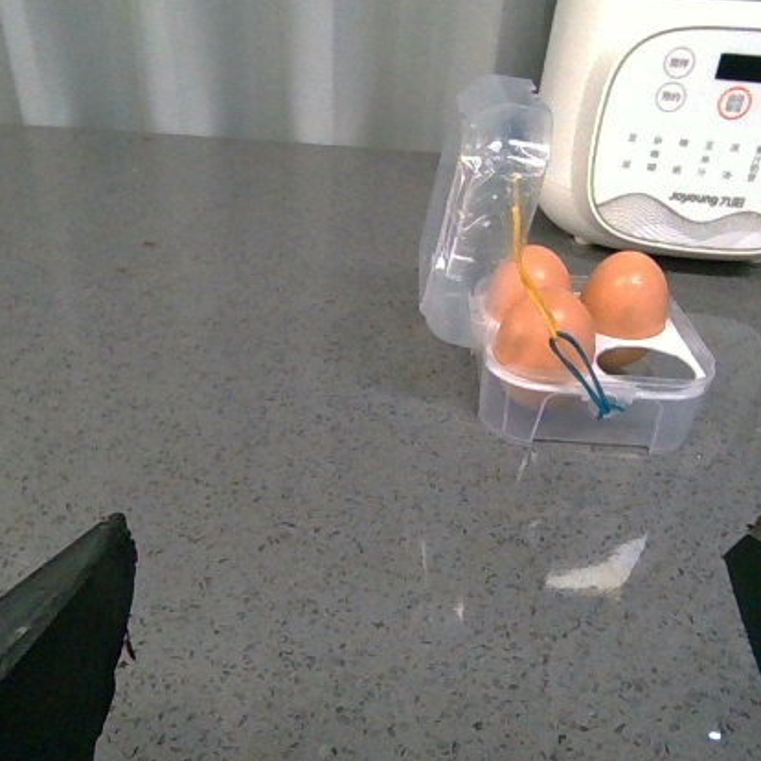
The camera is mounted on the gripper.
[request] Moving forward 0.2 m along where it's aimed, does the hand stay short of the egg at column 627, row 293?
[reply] Yes
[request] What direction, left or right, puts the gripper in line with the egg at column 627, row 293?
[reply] right
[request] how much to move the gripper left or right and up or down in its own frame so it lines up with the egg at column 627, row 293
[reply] Right by 0.112 m; down by 0.062 m
